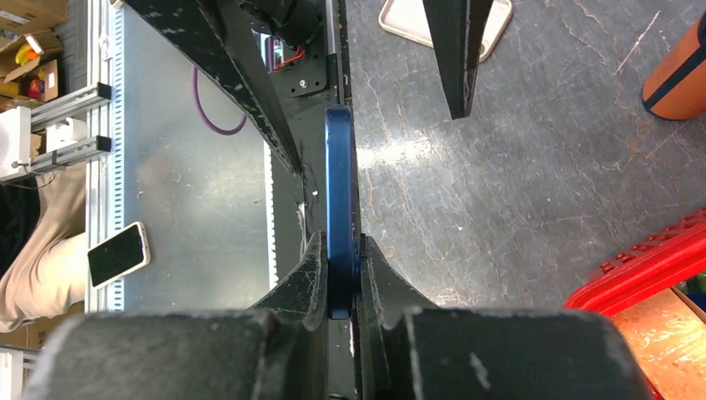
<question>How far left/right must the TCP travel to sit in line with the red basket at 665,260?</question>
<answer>0.130 m right</answer>
